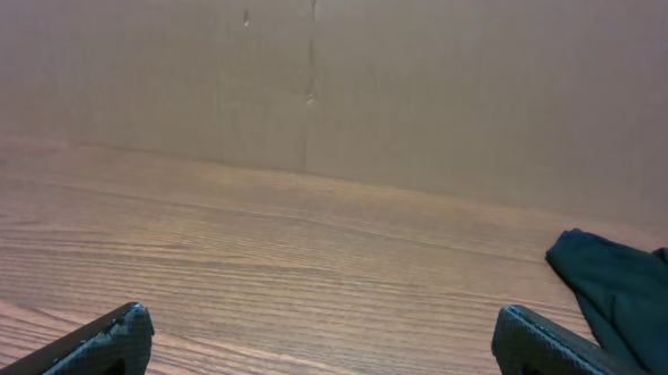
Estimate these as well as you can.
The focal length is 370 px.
<question>how far is the point at column 327, row 374 from the point at column 321, row 75 in real life
A. 23.8 centimetres B. 130.7 centimetres C. 74.0 centimetres D. 42.0 centimetres</question>
<answer>D</answer>
<question>how far is the point at column 277, row 114 from the point at column 66, row 197 in real life
A. 15.1 centimetres B. 32.1 centimetres C. 7.1 centimetres</question>
<answer>B</answer>
<question>how far is the point at column 336, row 239 from the point at column 336, row 194 in real life
A. 3.7 centimetres B. 8.5 centimetres C. 12.8 centimetres D. 5.6 centimetres</question>
<answer>C</answer>
<question>whether the point at column 277, row 114 is farther from the viewer than the point at column 336, row 239
A. No B. Yes</question>
<answer>B</answer>
<question>Quick one: depth of the point at column 321, row 75?
A. 56.2 centimetres B. 31.8 centimetres</question>
<answer>A</answer>
<question>From this vantage point, how far off is the point at column 66, row 197?
A. 32.0 centimetres B. 21.0 centimetres C. 48.7 centimetres</question>
<answer>C</answer>
<question>More than 100 centimetres between the camera and the point at column 336, row 194?
A. Yes B. No</question>
<answer>B</answer>
